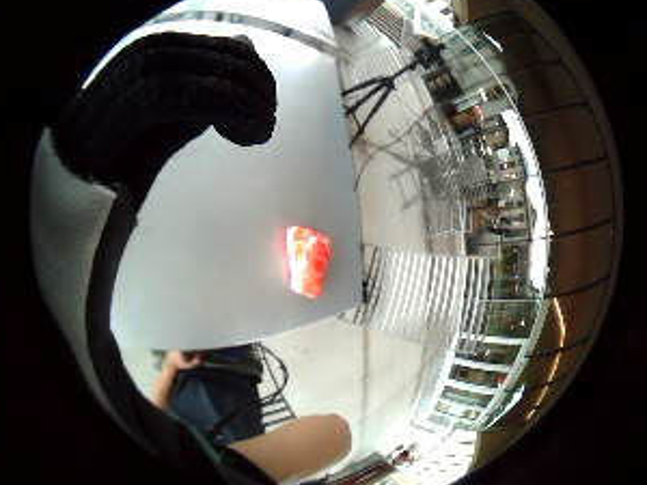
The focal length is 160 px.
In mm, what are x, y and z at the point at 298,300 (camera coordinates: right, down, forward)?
(-63, 151, 405)

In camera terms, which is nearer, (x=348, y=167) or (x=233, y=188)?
(x=233, y=188)

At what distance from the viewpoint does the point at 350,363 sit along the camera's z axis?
165.2cm

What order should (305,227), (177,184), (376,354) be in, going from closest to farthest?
(177,184), (305,227), (376,354)

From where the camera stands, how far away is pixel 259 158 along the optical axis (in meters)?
0.357

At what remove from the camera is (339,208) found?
495mm

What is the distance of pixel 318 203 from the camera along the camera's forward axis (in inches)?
17.78

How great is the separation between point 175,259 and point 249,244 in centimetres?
16.3

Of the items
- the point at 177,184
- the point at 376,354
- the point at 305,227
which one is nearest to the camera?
the point at 177,184

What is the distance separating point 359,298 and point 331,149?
0.500 m

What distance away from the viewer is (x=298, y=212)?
416mm

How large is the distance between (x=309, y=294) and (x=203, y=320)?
0.807 ft

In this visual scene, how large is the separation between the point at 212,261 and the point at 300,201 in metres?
0.260

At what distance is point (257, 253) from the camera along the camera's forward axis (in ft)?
1.156

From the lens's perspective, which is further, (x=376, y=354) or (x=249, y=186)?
(x=376, y=354)

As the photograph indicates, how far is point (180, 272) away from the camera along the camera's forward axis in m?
0.257

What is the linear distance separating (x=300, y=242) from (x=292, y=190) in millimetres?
146

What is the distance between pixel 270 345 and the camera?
4.133ft

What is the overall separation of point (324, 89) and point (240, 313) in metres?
0.788

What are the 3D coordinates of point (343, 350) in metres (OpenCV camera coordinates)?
(0.228, 1.208, 1.614)

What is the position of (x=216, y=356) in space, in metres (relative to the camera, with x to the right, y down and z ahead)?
(-0.361, 0.397, 0.417)

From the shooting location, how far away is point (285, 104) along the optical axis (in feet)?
1.270

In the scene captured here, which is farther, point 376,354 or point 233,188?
point 376,354
